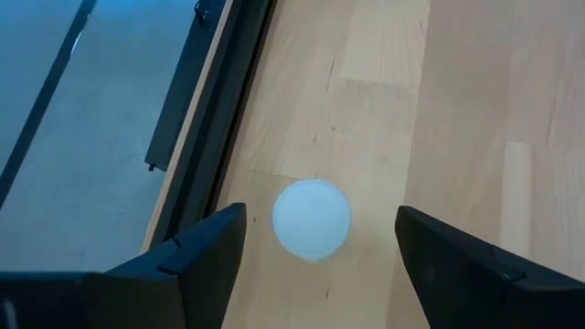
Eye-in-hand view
Input: Not the pixel distance, the real one: how far is the point at x=520, y=300 from the point at x=446, y=175, in cm?
Output: Roughly 11.0 cm
Input: Not the pixel distance, the real one: how far is the point at x=392, y=234 from the point at x=26, y=28, in cm?
Output: Roughly 187.4 cm
Input: Now find how far the point at x=36, y=162 is from the point at x=131, y=136. [cm]
Output: Roughly 40.3 cm
